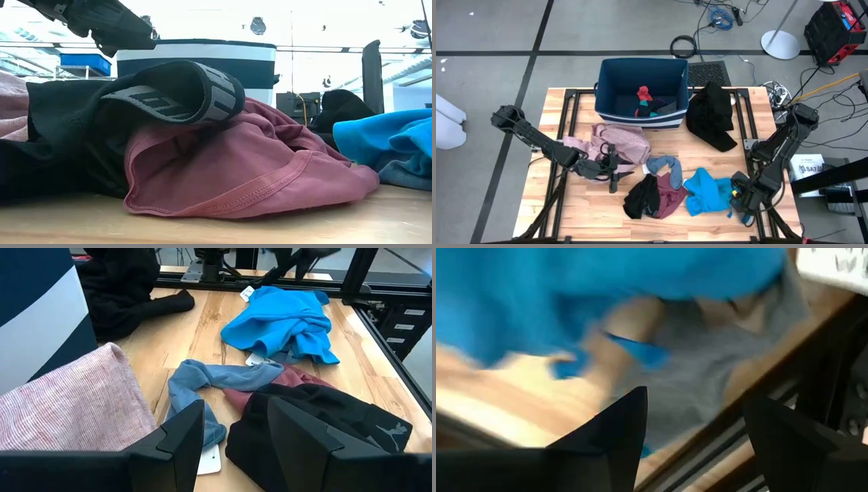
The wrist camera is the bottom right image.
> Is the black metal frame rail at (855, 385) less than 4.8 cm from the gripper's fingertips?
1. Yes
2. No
2
